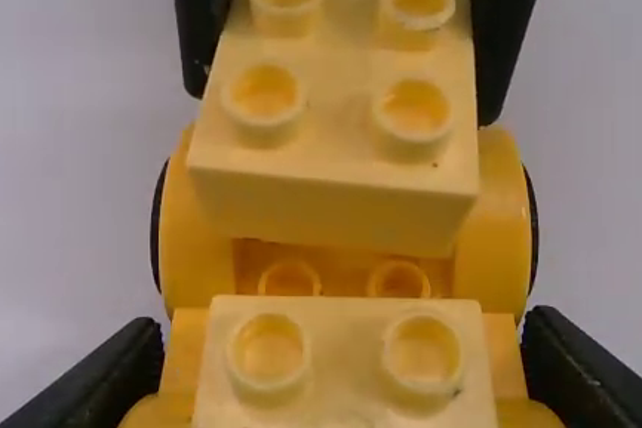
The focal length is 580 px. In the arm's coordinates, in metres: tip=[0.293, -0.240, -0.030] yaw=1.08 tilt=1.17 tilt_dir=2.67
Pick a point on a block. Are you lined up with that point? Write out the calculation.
Block: at (335, 129)
Where the gripper would land, going straight down: (340, 345)
Error right in the picture ≈ 0.001 m
Error up in the picture ≈ 0.009 m
Picture right, in the arm's axes = (cos(yaw), sin(yaw)) = (cos(1.08), sin(1.08)) = (0.471, 0.882)
Picture up, in the arm's axes = (-sin(yaw), cos(yaw)) = (-0.882, 0.471)
Move = error right × picture right + error up × picture up = 0.001 × (0.471, 0.882) + 0.009 × (-0.882, 0.471) = (-0.007, 0.005) m
Goal = tip + move = (0.293, -0.240) + (-0.007, 0.005) = (0.286, -0.235) m
Length of the move = √((-0.007)² + 0.005²) = 0.009 m
Lined up (within 0.02 m)? 0.009 < 0.02, so yes
